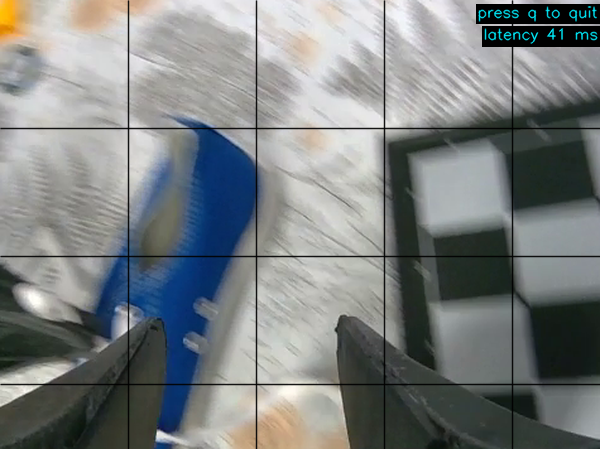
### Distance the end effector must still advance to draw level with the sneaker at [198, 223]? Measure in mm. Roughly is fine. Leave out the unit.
93

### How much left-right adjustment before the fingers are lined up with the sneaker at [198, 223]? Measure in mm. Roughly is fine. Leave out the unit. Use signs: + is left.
+24

